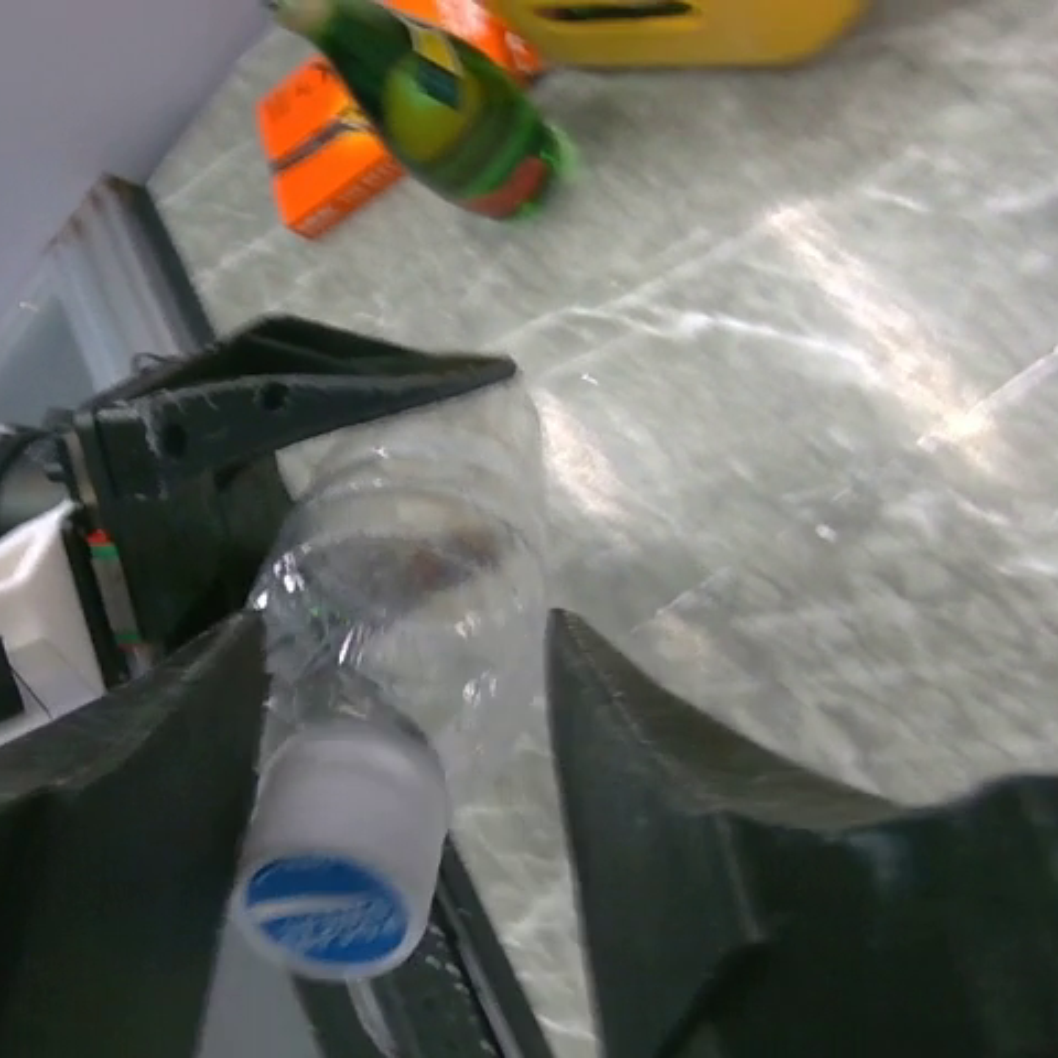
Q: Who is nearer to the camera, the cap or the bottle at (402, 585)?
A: The cap, I think.
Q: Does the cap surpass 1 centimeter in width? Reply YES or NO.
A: YES.
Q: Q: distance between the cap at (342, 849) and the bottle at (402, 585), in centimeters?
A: About 6.3 centimeters.
